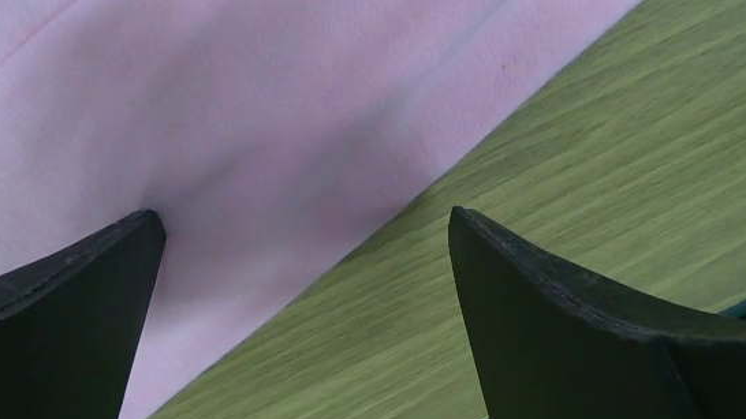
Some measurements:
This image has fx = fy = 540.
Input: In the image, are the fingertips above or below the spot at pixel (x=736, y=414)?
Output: above
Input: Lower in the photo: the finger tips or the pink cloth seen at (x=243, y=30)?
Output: the finger tips
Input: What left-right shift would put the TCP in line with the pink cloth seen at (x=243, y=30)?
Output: left 14 mm
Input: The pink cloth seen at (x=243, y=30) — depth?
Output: roughly 132 mm
